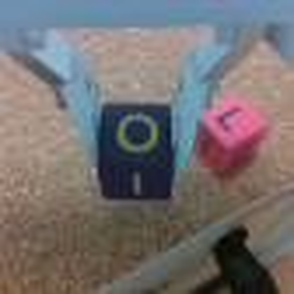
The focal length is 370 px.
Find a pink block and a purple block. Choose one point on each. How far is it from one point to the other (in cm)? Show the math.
Pink block: at (225, 131), depth ~ 22.5 cm
Purple block: at (138, 152), depth ~ 17.1 cm
Difference across the image ~ 5.3 cm
Depth difference = 22.5 - 17.1 = 5.4 cm
Total distance = sqrt(difference across the image**2 + depth difference**2) = sqrt(5.3**2 + 5.4**2) = 7.6 cm
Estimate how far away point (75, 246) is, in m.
0.217
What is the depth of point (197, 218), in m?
0.229
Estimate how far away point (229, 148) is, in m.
0.221
